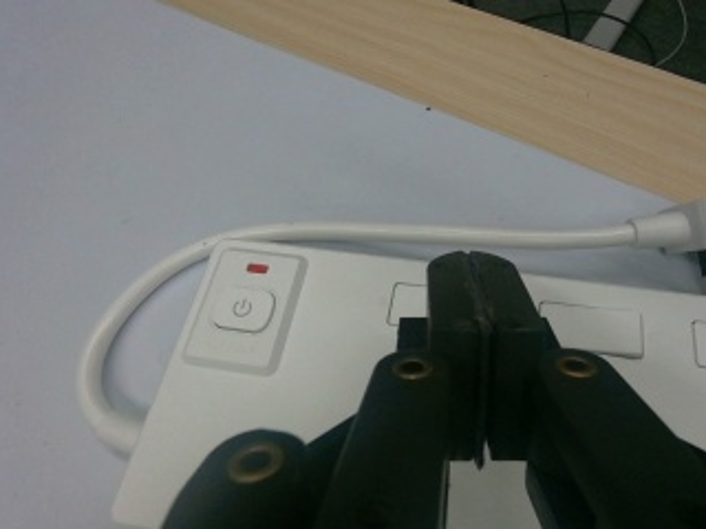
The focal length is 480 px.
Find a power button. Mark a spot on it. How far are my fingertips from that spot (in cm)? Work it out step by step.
Where the fingertips would meet: pixel (462, 291), depth ≈ 11.2 cm
Power button: pixel (241, 314), depth ≈ 14.2 cm
Ahead = object depth - fingertip depth = 14.2 - 11.2 = 3.0 cm
Right of the fingertips ≈ -6.3 cm
Down from the fingertips ≈ 0.8 cm
Total distance = √(ahead² + right² + down²) = √(3.0² + (-6.3)² + 0.8²) = 7.0 cm
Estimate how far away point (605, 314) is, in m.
0.139
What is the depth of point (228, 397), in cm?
13.4
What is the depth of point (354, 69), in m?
0.259
